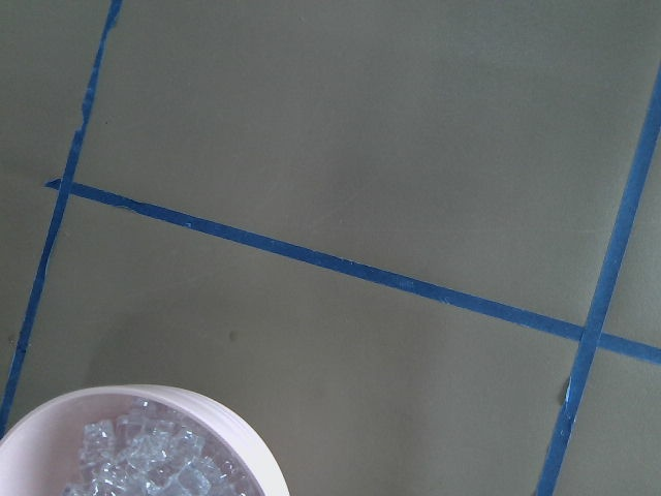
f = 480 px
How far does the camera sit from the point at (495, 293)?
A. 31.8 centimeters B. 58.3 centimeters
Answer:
A
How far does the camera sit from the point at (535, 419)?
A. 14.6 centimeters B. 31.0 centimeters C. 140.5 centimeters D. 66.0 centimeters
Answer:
B
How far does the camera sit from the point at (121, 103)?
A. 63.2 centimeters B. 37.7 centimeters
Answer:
B
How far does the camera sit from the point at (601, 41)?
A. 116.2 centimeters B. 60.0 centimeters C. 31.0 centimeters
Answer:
C
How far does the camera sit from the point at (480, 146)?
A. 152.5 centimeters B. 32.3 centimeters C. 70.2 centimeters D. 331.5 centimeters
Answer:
B
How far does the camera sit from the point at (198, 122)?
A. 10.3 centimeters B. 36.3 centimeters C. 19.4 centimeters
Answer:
B
